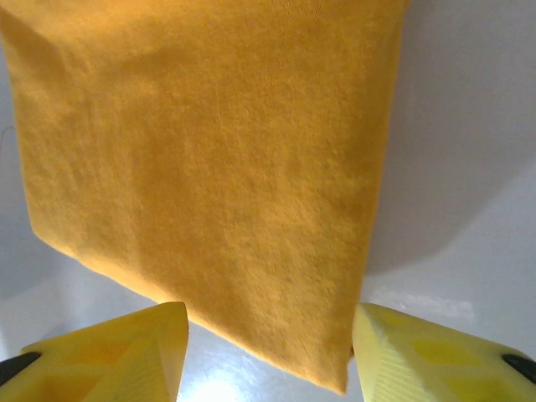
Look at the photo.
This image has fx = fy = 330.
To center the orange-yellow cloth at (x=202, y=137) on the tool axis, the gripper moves 28 mm to the left and 35 mm up.
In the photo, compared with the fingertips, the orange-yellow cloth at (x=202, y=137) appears higher.
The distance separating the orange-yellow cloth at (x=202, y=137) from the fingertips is 76 mm.
